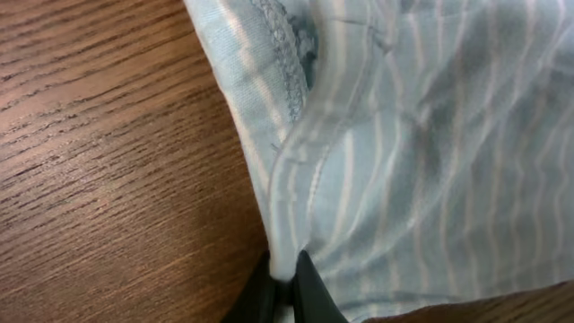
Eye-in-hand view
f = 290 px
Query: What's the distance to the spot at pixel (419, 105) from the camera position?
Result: approximately 99mm
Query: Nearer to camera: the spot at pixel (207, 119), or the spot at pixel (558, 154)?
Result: the spot at pixel (207, 119)
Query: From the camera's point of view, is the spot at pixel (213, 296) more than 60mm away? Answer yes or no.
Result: yes
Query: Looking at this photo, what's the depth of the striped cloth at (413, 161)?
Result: approximately 101mm
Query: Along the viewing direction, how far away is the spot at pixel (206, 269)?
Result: approximately 95mm
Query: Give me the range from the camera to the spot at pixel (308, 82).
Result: approximately 91mm
